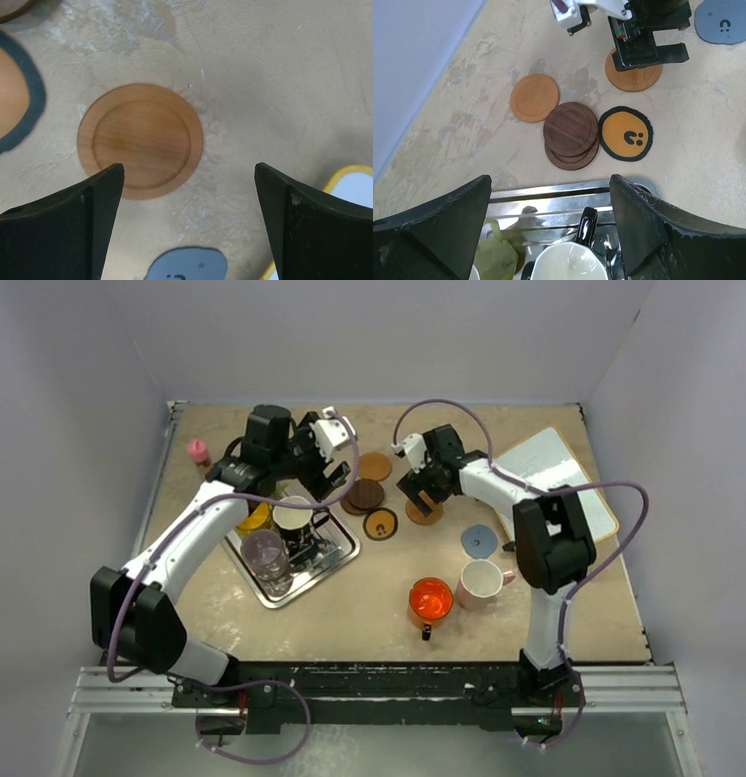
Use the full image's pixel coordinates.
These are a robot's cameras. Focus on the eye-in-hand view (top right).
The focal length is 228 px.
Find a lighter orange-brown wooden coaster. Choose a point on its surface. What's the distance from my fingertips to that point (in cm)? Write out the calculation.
Where the fingertips would meet: at (549, 180), depth: about 14.8 cm
Lighter orange-brown wooden coaster: at (534, 97), depth: about 39.8 cm
Ahead = object depth - fingertip depth = 39.8 - 14.8 = 25.0 cm
Right of the fingertips: about -4.0 cm
Down from the fingertips: about -10.2 cm
Straight-line distance = sqrt(ahead^2 + right^2 + down^2) = sqrt(25.0^2 + (-4.0)^2 + (-10.2)^2) = 27.3 cm
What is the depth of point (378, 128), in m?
0.435
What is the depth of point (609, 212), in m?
0.341
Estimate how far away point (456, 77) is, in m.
0.455
